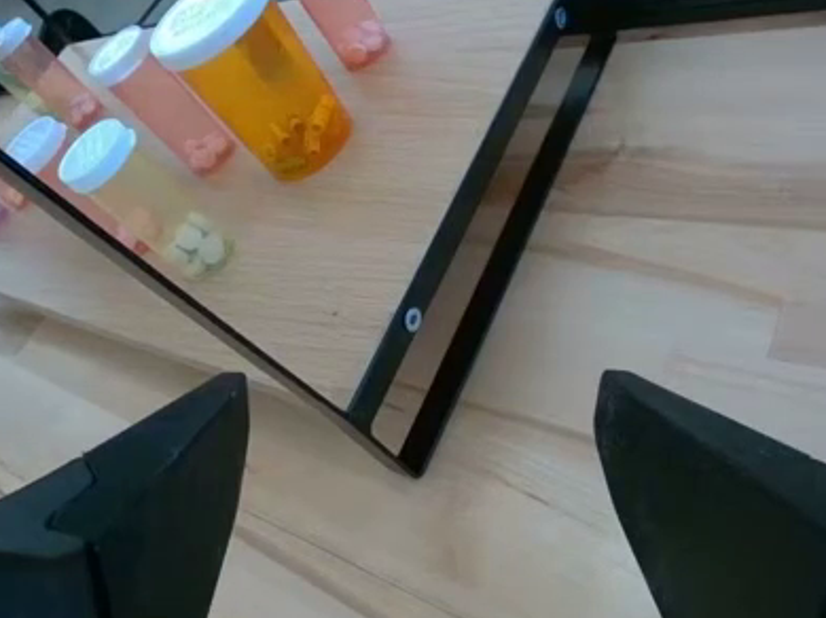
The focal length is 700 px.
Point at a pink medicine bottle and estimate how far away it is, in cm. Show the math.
Location: (130, 73)
Edge pixels: (106, 41), (213, 169)
Apparent span = sqrt((213 - 106)^2 + (169 - 41)^2) = 167 px
Physical span: about 5.7 cm
Depth = focal length * physical span / apparent span = 700 * 5.7 / 167 = 23.9 cm
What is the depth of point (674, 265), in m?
0.215
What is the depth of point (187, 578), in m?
0.082
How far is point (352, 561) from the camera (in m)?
0.216
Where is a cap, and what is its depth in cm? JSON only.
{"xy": [214, 13], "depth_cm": 19.7}
